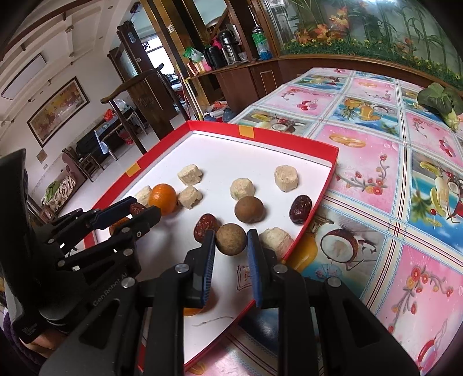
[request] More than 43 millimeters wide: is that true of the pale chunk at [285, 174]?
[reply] No
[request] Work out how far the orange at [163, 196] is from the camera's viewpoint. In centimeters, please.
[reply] About 16.9 centimeters
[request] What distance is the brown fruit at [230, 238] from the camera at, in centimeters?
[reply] About 10.8 centimeters
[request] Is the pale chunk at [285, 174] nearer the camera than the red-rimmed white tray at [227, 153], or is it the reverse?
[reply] The pale chunk
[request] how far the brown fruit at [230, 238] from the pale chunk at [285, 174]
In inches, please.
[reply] About 3.4 inches
